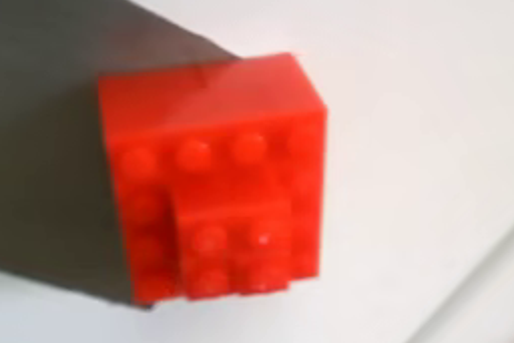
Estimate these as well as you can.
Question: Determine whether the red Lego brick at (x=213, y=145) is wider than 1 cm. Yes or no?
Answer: Yes.

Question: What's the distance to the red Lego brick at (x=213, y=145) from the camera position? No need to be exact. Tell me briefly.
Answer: 9 cm.

